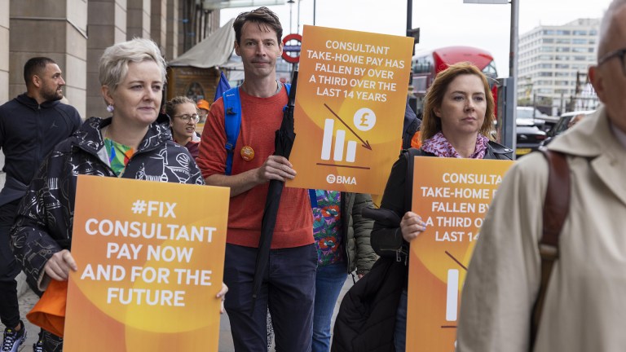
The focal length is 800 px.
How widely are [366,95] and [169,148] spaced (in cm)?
102

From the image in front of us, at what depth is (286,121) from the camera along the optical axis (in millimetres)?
3697

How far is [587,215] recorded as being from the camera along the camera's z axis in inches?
63.7

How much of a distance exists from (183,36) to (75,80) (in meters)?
23.4

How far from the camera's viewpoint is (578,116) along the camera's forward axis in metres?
12.2

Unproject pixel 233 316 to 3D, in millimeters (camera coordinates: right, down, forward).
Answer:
(-376, 666, 3797)

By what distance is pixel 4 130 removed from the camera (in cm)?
650

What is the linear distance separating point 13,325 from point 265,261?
284 centimetres

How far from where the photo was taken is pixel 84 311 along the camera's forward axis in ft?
9.30

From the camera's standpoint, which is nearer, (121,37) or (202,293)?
(202,293)

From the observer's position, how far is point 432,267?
3.28 metres

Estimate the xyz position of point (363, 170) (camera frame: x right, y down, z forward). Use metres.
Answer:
(0.23, -0.02, 3.68)

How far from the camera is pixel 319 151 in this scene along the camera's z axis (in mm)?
3684

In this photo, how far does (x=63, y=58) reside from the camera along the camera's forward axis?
1100cm

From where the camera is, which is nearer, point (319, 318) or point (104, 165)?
point (104, 165)

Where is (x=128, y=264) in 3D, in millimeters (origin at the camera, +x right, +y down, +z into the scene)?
(-664, 318, 2885)

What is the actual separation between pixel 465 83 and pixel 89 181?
5.67 ft

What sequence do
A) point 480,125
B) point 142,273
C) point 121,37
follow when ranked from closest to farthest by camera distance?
point 142,273 → point 480,125 → point 121,37

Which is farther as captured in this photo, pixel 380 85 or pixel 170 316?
pixel 380 85

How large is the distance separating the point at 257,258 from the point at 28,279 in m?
1.08

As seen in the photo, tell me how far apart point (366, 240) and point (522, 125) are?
2619 centimetres

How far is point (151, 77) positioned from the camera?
3102 mm

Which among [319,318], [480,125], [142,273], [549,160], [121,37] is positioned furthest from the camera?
[121,37]
